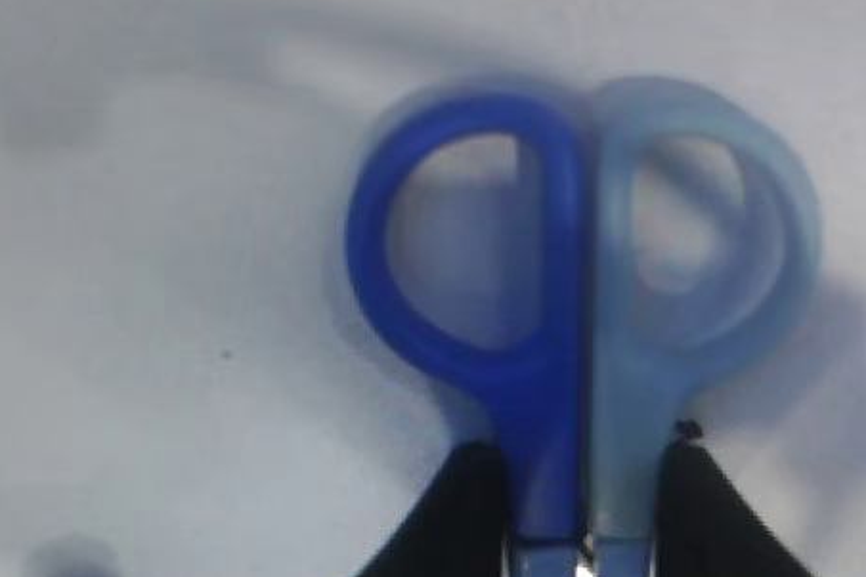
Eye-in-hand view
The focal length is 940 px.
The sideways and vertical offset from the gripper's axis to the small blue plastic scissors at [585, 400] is 0.000 metres right and 0.018 metres up.
